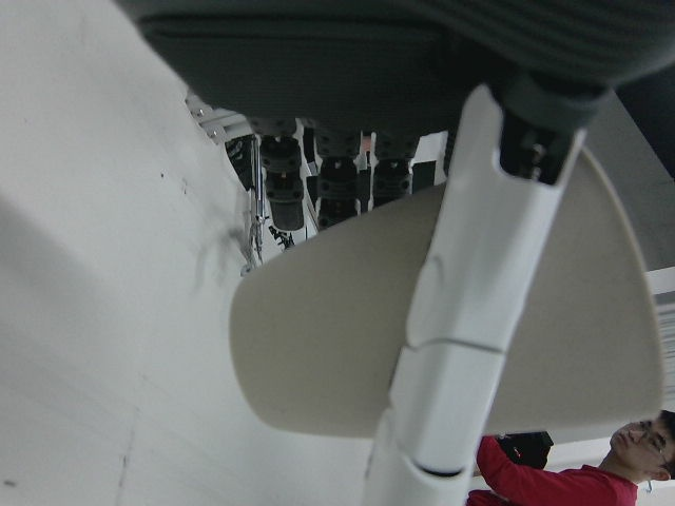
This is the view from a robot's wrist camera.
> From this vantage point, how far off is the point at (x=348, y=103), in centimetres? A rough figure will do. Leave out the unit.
9
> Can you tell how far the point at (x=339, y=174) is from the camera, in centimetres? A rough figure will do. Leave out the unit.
19
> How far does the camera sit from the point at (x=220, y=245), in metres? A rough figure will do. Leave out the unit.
0.57
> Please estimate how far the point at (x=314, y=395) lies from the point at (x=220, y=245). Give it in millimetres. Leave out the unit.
469
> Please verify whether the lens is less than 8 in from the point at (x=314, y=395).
yes
